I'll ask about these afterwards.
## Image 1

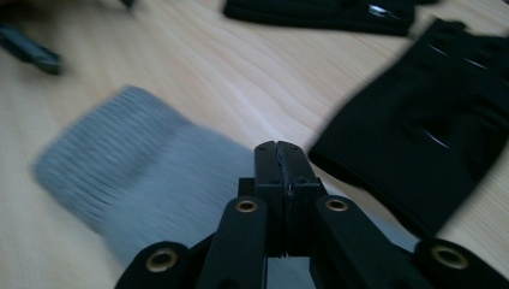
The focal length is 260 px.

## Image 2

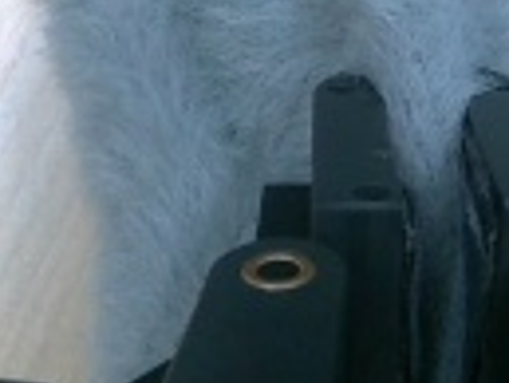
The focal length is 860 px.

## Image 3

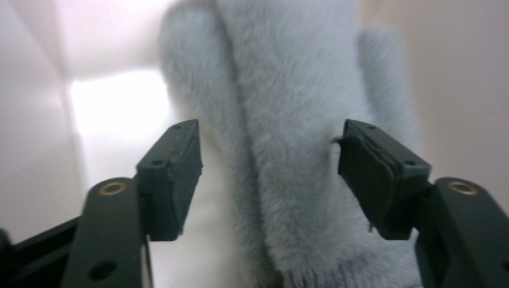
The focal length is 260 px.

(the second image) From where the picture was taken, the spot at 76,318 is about 18.9 centimetres away.
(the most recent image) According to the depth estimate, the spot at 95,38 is 16.0 centimetres from the camera.
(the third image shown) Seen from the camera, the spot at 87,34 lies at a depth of 15.9 centimetres.
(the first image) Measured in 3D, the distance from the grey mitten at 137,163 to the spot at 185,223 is 5.4 centimetres.
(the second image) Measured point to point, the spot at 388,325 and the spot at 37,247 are 12.4 centimetres apart.
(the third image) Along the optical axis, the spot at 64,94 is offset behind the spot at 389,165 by 7.3 centimetres.
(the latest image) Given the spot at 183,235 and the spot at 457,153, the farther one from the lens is the spot at 457,153.
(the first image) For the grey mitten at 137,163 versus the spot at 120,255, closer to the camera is the spot at 120,255.
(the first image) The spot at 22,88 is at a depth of 21.0 centimetres.
